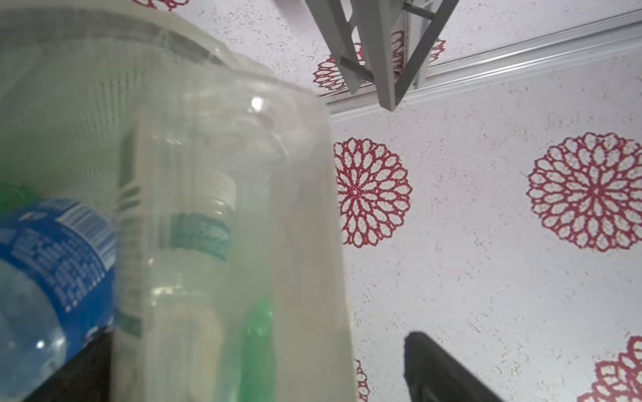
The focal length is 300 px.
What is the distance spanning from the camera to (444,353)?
9.1 cm

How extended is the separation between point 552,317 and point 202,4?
0.668 metres

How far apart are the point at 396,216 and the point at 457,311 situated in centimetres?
18.2

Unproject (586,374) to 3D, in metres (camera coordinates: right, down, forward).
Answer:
(0.391, 0.241, 0.569)

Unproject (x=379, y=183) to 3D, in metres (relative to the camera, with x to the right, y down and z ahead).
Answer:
(0.108, -0.035, 0.634)

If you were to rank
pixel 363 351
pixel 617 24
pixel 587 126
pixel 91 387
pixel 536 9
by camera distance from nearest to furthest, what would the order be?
pixel 91 387
pixel 536 9
pixel 617 24
pixel 587 126
pixel 363 351

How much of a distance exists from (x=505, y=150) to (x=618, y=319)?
0.894ft

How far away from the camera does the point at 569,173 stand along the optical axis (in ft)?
1.840

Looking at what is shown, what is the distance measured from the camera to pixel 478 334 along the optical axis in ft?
1.980

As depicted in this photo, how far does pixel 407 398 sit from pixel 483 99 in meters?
0.529

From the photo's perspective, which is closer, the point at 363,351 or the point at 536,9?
the point at 536,9

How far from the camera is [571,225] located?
0.565 meters

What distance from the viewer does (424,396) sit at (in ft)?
0.318

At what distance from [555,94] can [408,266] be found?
0.355 meters

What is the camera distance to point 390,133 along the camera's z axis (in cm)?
62.3

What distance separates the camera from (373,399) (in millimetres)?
653

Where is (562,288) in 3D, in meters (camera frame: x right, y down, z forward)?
(0.369, 0.124, 0.571)

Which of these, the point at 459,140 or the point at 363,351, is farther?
the point at 363,351

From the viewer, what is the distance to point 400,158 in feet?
2.042

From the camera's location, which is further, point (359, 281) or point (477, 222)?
point (359, 281)

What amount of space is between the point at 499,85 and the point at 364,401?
0.603m

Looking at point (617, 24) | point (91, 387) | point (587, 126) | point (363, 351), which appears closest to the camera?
point (91, 387)

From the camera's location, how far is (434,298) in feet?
2.029
